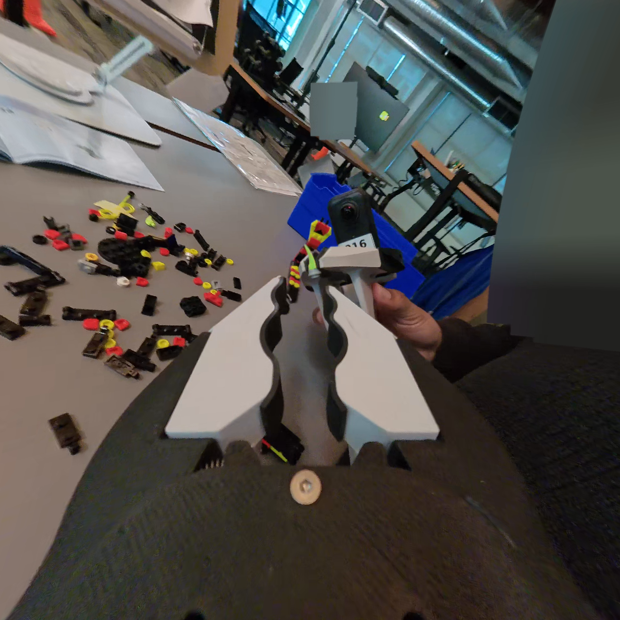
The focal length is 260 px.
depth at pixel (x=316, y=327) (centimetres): 34.6
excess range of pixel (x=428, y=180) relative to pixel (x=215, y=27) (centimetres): 138.4
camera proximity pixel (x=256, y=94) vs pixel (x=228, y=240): pixel (x=228, y=240)
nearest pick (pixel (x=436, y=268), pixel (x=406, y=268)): pixel (x=406, y=268)
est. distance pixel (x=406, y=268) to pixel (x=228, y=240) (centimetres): 31.8
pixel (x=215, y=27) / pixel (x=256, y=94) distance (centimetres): 230.4
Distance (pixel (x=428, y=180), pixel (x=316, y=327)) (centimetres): 181.1
